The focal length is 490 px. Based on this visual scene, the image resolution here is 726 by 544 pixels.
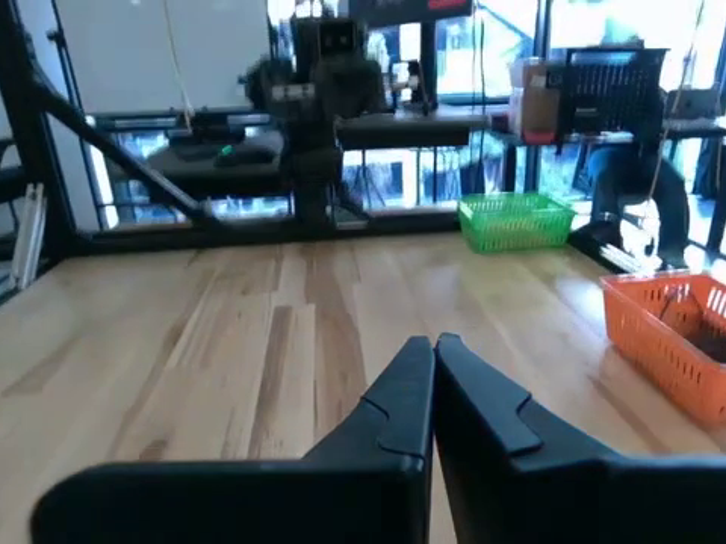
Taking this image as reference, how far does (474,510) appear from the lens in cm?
7.1

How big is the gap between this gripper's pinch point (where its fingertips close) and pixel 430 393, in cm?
3.4

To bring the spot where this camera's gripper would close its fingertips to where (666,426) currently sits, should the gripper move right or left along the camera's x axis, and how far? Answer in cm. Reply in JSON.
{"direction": "right", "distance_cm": 19.7}

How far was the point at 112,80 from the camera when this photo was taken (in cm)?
214.8

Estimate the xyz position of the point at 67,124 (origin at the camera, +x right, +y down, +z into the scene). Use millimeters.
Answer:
(-391, -195, 668)

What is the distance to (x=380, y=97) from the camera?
20.41 inches

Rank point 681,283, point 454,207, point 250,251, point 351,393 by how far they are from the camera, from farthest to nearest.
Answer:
point 454,207 > point 250,251 > point 681,283 > point 351,393

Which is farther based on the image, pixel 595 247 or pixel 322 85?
pixel 595 247

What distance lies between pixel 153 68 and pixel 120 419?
2.131 m

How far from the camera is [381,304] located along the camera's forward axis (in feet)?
1.775

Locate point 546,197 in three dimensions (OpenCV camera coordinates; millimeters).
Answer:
(281, -114, 734)

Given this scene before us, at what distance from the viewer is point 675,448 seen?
1.028 feet

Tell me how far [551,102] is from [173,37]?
1.701 meters

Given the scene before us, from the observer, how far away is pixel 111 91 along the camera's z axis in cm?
216.4

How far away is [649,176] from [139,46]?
2.664m

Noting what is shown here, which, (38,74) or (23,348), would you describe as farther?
(38,74)

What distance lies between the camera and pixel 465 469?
7.5 cm

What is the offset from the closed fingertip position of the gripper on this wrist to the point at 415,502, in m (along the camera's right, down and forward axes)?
(-0.013, -0.002, -0.073)

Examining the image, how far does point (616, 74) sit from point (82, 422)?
2.496m

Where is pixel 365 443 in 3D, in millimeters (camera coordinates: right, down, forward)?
(0, 21, 60)

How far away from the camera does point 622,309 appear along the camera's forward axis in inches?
15.82

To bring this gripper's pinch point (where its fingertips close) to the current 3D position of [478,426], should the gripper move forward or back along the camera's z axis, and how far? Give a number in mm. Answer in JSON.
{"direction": "back", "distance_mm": 41}

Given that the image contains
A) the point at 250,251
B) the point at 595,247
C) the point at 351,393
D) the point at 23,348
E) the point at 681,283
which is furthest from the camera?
the point at 250,251

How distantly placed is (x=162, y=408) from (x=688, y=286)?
0.467m

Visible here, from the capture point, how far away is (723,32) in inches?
127.85

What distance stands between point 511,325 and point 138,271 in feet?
1.615

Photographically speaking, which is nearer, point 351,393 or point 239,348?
point 351,393
